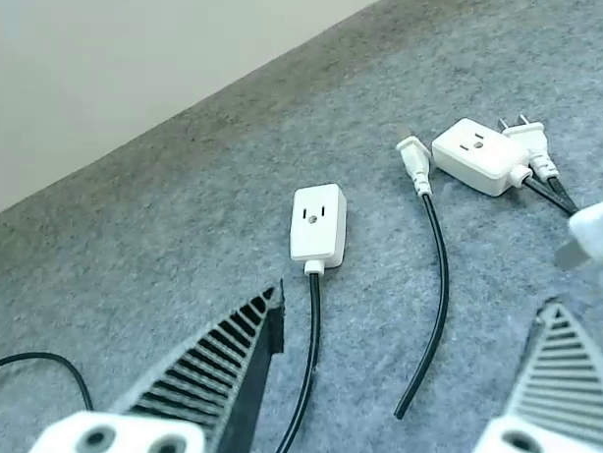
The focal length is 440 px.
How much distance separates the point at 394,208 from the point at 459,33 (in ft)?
0.595

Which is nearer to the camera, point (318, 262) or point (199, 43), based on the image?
point (318, 262)

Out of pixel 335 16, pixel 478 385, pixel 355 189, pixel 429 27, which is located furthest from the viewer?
pixel 335 16

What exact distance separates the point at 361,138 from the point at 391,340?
0.157 m

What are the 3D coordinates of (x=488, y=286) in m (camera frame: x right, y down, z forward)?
(0.093, 0.030, 0.220)

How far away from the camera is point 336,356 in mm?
225

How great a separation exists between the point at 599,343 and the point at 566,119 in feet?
0.470

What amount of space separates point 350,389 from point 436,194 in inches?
4.92

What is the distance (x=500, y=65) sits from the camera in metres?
0.318

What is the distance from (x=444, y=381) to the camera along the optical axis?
201 mm

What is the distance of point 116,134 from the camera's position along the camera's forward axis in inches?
16.84

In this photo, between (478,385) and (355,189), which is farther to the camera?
(355,189)

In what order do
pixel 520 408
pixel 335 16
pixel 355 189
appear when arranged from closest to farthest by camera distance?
pixel 520 408 < pixel 355 189 < pixel 335 16

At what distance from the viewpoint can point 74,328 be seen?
30.2cm

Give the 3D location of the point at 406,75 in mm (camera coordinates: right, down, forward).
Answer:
(82, -118, 347)

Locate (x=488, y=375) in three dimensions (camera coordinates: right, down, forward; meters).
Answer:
(0.082, 0.066, 0.196)

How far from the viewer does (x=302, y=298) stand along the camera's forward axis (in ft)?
0.833

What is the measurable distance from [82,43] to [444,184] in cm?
31.5

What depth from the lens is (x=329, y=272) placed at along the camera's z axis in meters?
0.258

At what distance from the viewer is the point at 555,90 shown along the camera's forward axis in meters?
0.285

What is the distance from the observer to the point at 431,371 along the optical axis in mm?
205

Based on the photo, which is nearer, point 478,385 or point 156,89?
point 478,385

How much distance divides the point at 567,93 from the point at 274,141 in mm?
203
